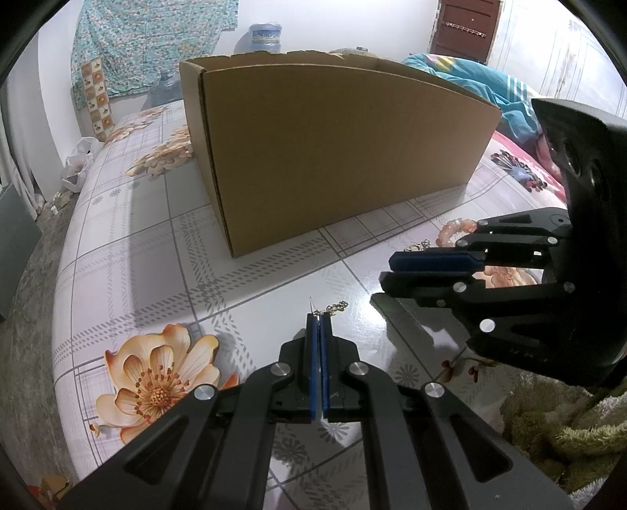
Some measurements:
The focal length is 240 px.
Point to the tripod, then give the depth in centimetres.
No tripod visible.
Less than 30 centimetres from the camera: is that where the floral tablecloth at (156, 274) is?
Yes.
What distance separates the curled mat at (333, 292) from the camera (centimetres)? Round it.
Can't see any curled mat.
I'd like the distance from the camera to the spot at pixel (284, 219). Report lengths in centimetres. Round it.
15 centimetres.
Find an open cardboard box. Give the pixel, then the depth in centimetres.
(333, 156), 13 centimetres
